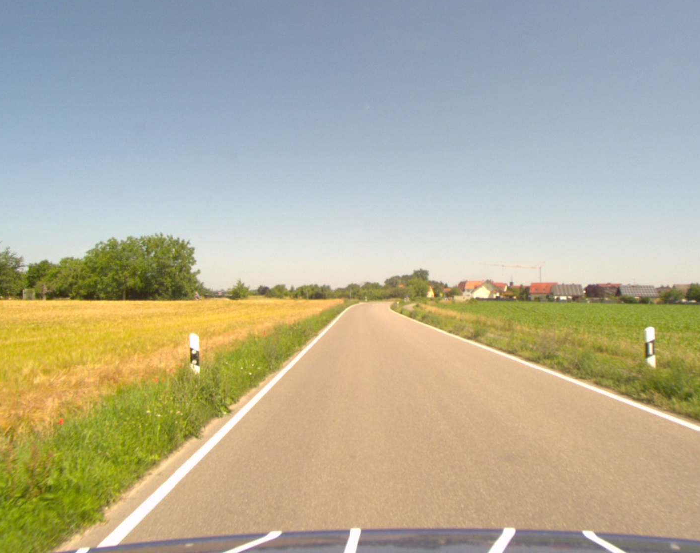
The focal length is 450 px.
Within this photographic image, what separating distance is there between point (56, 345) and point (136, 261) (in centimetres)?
5401

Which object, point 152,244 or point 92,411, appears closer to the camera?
point 92,411

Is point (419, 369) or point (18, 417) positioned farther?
point (419, 369)

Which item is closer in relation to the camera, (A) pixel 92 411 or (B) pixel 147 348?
(A) pixel 92 411

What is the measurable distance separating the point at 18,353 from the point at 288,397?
10580 mm

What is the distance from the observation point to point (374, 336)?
18642 millimetres

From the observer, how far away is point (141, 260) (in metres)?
66.7

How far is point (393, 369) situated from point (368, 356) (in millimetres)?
2374

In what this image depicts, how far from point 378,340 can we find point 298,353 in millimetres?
4379

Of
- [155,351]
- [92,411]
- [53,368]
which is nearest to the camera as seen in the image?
[92,411]

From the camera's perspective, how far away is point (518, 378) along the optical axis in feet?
29.5

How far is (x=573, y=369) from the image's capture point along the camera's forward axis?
893 cm

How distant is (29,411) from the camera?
5.80 metres

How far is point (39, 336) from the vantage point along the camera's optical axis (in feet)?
61.5

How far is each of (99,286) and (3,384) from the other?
6431 centimetres

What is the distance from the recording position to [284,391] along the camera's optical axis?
8171mm

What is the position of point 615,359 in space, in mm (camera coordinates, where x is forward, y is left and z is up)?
(14754, -8824, -2787)

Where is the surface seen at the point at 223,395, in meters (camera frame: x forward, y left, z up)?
(6.40, 1.80, -1.70)

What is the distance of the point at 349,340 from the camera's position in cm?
1723

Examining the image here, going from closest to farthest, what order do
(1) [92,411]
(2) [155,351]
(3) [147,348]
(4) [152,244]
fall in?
(1) [92,411]
(2) [155,351]
(3) [147,348]
(4) [152,244]

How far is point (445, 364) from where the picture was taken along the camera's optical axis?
10817 mm

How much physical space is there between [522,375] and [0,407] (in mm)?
8895

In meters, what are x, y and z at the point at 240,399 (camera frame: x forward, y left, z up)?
(7.23, 1.76, -1.99)
